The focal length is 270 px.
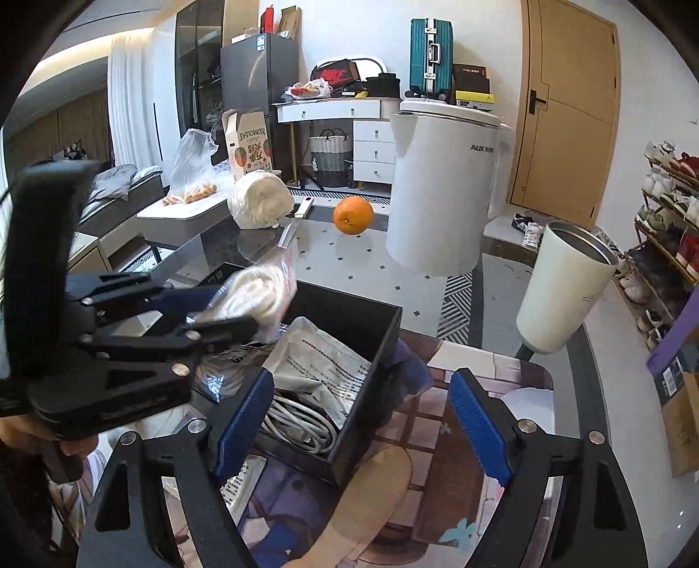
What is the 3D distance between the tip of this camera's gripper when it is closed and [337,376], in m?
0.062

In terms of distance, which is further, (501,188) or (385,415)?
(501,188)

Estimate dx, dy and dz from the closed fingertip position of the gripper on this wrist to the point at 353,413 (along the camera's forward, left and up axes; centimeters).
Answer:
(-0.3, 0.6, -1.9)

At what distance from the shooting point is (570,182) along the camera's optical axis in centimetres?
157.6

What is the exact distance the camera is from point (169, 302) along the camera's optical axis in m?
0.145

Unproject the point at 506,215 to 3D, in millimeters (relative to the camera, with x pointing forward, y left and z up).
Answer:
(1755, -1101, 667)

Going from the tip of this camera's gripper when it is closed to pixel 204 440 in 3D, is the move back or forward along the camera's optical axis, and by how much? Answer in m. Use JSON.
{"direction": "back", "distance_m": 0.066}

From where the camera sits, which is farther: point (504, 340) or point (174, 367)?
point (504, 340)

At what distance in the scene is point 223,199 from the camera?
2.876ft

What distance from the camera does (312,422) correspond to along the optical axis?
6.11 inches

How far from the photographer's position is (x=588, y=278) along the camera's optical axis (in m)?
0.165

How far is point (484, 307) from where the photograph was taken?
30.2cm

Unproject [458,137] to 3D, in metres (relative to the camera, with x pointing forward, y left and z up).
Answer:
(0.235, -0.103, 0.177)

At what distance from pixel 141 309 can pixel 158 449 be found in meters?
0.125

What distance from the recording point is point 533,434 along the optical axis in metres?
0.064

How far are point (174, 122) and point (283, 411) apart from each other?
329.1 cm

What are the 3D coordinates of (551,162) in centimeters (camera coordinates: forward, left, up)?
(155.5, -154.4, 114.1)

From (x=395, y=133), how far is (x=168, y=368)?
0.324 meters

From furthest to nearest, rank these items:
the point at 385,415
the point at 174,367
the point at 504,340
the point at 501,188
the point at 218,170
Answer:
the point at 218,170
the point at 501,188
the point at 504,340
the point at 385,415
the point at 174,367

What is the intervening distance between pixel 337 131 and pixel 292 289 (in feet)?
7.097

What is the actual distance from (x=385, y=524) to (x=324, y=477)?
0.185 feet

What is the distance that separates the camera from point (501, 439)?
0.066 metres

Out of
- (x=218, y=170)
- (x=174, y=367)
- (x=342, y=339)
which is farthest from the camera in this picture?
(x=218, y=170)

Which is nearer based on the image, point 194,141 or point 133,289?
point 133,289

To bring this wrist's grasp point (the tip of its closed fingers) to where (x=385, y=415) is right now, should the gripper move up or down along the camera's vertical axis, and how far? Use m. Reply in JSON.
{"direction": "down", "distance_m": 0.053}

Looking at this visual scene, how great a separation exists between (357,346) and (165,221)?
3.497ft

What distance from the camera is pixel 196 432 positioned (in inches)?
2.56
